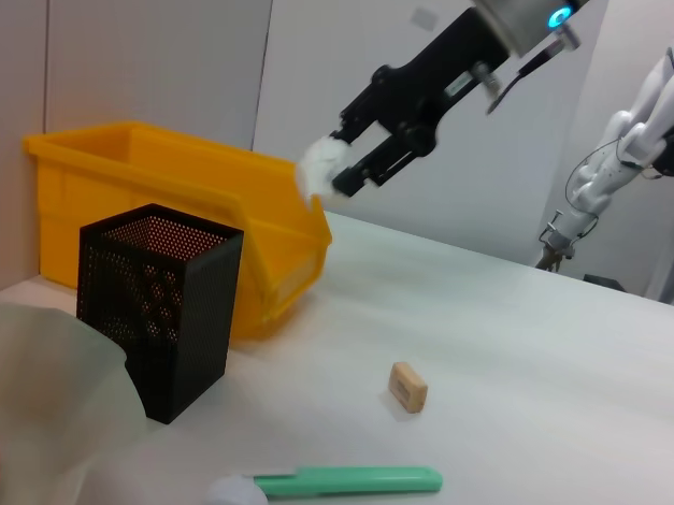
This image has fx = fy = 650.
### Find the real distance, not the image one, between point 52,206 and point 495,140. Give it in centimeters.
It comes to 54.2 centimeters.

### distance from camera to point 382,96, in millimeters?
Somewhere near 493 millimeters.

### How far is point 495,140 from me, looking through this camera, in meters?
Its depth is about 0.836 meters.

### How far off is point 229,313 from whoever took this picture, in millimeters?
That's 439 millimeters.

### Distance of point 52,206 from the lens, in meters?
It's 0.517 meters away.

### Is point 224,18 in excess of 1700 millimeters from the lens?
Nope.

